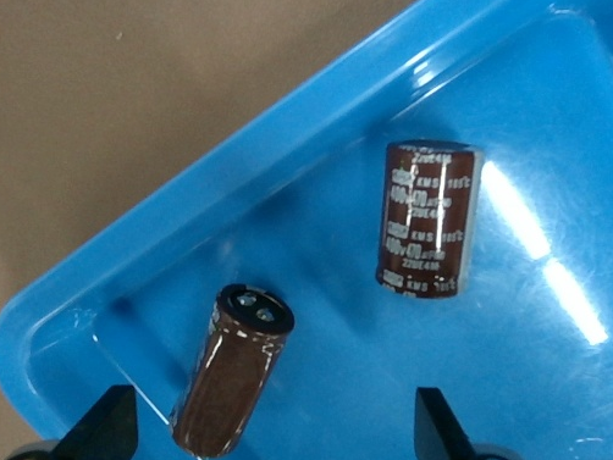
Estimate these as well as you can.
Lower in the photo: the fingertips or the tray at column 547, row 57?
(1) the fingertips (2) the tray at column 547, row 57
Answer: (1)
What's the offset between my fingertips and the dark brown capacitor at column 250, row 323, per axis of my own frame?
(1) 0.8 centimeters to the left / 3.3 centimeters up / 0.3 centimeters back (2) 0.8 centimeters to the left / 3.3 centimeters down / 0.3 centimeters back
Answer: (1)
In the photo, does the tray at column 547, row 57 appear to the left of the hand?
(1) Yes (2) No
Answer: (2)
